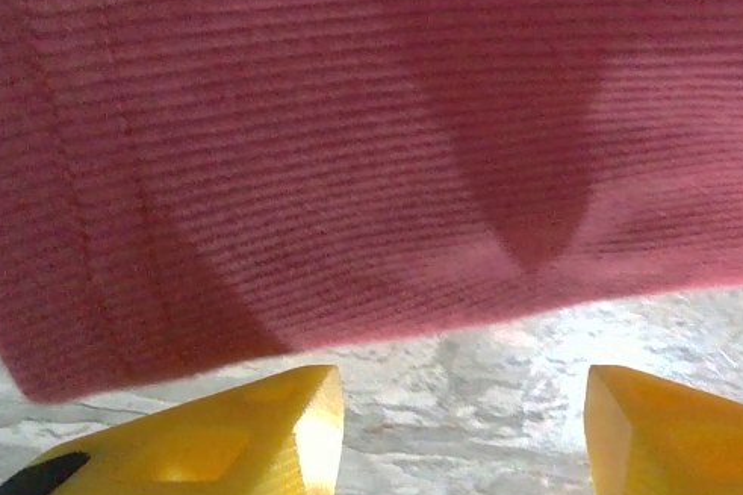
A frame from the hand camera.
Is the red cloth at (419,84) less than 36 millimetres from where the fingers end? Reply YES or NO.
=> NO
